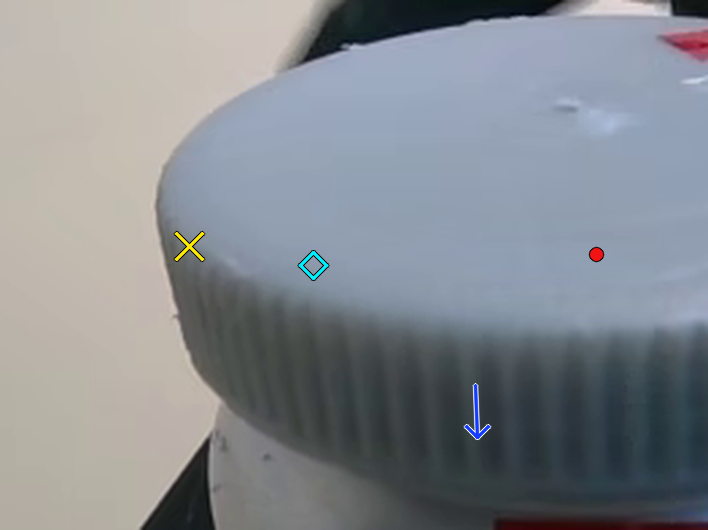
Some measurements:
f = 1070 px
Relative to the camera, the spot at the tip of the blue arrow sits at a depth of 6 cm.
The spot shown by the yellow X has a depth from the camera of 7 cm.
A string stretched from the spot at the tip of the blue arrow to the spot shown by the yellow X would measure 2 cm.
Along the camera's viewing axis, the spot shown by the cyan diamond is 6 cm out.
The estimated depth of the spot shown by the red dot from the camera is 6 cm.
